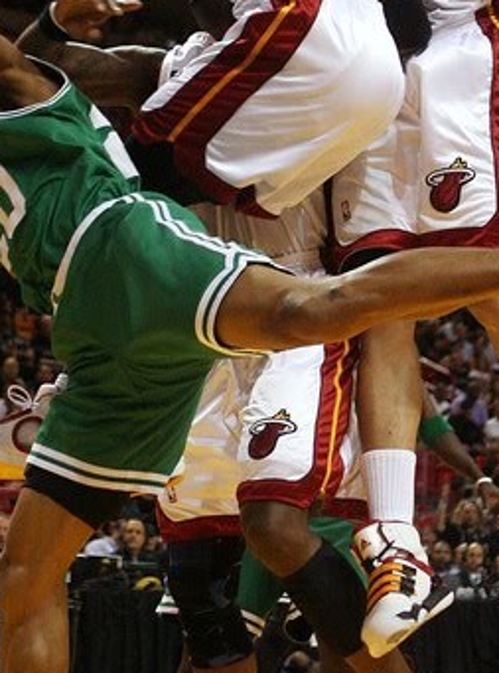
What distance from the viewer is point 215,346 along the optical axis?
4178mm

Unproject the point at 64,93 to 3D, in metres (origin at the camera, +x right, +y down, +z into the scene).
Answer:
(-0.46, -0.60, 4.53)

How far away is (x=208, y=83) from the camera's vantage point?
4856 mm

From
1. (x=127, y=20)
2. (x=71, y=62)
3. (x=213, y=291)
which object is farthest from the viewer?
(x=127, y=20)

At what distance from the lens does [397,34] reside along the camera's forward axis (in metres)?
5.05

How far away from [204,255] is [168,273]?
91mm

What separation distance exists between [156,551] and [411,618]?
1038cm

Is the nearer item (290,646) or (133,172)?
(133,172)

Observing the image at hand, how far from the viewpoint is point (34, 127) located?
4.42 meters

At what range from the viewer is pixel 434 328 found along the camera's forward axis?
23.4 m

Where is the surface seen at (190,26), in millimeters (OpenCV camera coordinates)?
(-893, -4703, 27770)

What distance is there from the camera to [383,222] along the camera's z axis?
4943 millimetres

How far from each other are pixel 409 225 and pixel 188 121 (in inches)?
25.6

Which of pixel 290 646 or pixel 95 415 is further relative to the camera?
pixel 290 646

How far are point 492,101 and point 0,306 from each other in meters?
15.6

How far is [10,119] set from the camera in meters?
4.41

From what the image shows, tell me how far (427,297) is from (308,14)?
107 centimetres

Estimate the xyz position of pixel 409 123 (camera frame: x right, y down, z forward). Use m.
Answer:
(0.43, -0.58, 4.98)

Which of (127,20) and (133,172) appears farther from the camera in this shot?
(127,20)

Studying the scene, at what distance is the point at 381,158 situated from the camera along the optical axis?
16.3ft

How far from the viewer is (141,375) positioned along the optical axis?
173 inches

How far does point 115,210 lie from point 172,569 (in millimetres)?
1370

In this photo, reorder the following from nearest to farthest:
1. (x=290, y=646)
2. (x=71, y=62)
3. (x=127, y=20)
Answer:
(x=71, y=62) → (x=290, y=646) → (x=127, y=20)
